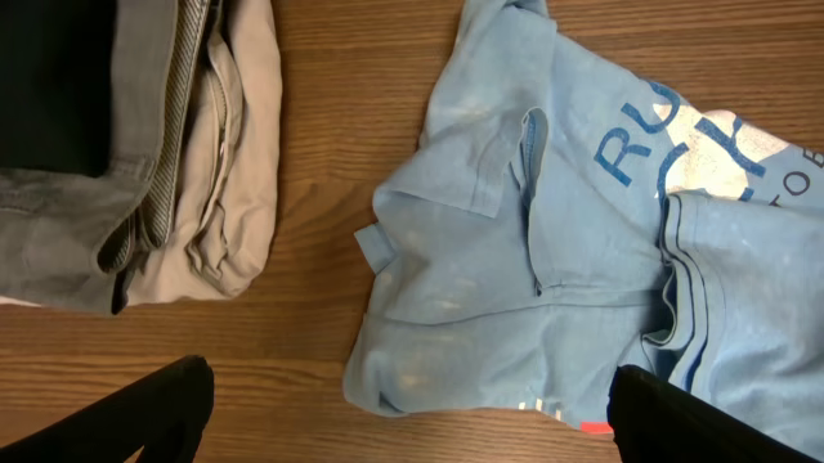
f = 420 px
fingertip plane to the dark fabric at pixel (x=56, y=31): 4.7 inches
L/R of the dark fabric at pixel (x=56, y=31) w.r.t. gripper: left
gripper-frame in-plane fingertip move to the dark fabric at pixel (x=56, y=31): left by 5.8 inches; up by 2.8 inches
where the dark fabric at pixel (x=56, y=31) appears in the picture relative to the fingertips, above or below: above
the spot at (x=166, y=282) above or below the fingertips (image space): above
